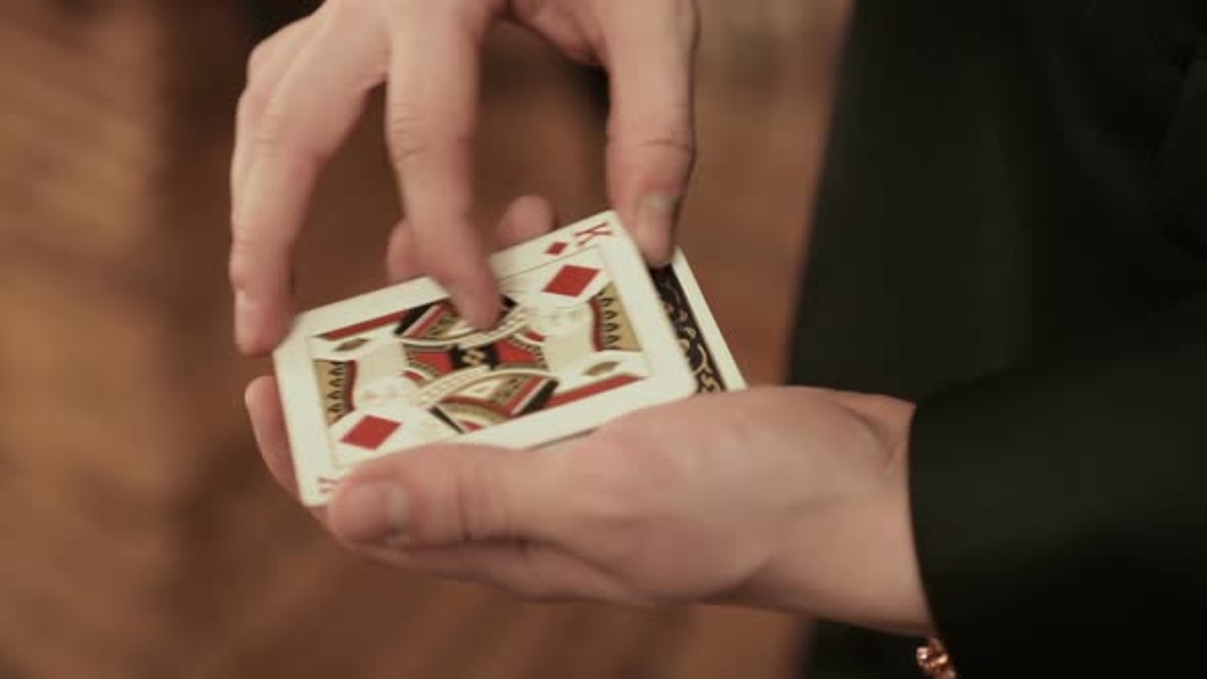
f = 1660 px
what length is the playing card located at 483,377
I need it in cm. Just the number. 8.9
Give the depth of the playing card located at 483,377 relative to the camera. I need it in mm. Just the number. 344
